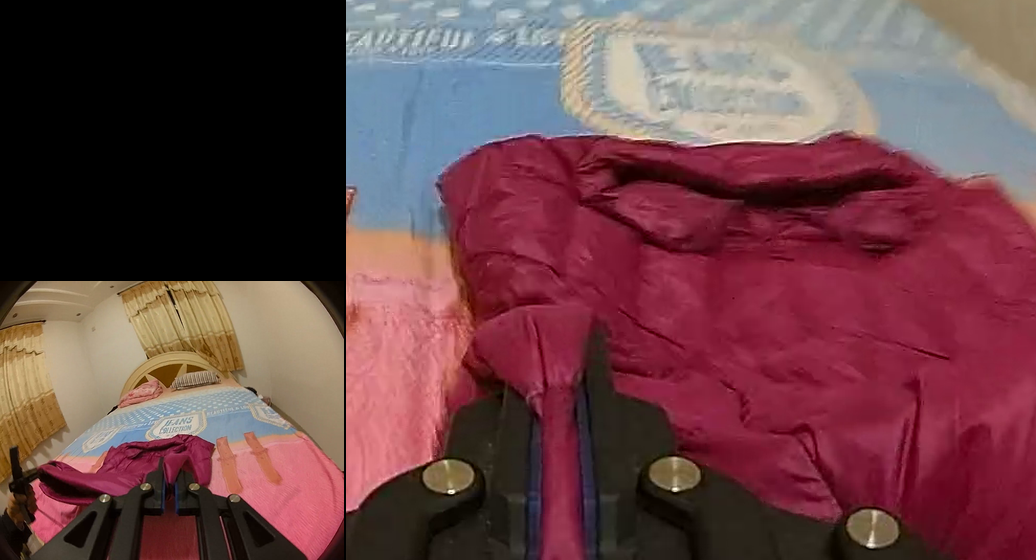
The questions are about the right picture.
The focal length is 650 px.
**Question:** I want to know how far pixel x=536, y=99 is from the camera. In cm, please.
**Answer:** 55.3 cm

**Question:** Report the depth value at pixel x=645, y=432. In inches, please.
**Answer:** 3.6 in

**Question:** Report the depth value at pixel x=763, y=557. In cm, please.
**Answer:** 6.9 cm

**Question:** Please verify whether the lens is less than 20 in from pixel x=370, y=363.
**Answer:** yep

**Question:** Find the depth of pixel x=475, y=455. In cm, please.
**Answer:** 8.4 cm

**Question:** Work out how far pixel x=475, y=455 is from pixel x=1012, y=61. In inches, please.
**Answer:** 81.6 in

